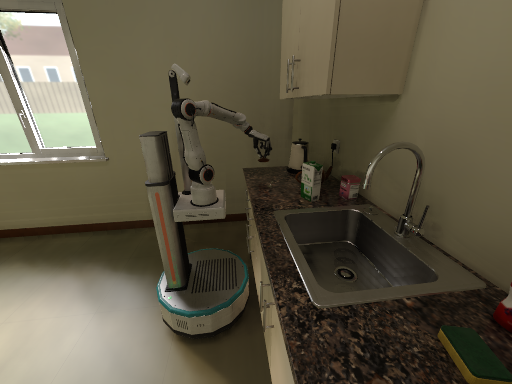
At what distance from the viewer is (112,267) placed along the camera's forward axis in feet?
6.513

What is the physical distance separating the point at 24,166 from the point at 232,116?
2434 millimetres

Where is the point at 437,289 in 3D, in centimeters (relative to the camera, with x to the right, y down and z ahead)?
(49.6, 26.6, 58.5)

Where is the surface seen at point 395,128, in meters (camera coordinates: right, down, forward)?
(0.606, -0.276, 0.930)

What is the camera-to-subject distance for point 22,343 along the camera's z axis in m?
1.355

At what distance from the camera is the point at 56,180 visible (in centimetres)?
230.3

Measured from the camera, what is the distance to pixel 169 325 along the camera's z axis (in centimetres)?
136.2

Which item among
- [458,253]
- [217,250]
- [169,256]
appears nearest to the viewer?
[458,253]

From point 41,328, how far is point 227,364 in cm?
130.4

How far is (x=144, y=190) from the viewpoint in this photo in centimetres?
246.5

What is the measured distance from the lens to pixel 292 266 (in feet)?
2.227

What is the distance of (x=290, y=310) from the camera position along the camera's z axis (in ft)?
1.753

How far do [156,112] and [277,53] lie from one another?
135.0 cm

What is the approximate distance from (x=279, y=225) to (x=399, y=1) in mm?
924

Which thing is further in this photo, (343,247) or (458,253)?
(343,247)

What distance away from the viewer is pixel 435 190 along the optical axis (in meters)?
0.764

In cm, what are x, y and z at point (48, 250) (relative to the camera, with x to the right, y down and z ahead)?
(-216.0, 60.9, 222.9)

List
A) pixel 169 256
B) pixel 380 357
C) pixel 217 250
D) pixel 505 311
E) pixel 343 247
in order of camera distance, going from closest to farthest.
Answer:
pixel 380 357
pixel 505 311
pixel 343 247
pixel 169 256
pixel 217 250

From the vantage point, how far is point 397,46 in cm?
81.1

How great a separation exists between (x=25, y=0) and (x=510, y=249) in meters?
3.403

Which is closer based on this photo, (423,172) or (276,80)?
(423,172)

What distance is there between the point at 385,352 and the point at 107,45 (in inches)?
107.86

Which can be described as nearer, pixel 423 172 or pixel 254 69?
pixel 423 172
